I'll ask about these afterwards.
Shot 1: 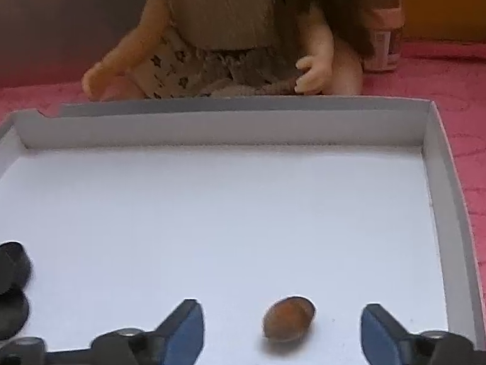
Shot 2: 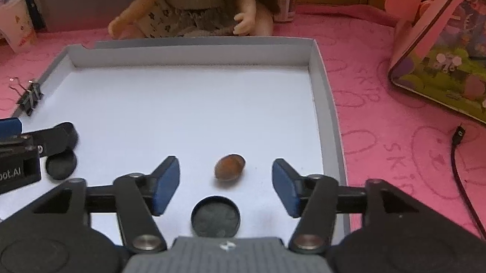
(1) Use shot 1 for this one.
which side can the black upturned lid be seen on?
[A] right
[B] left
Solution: [B]
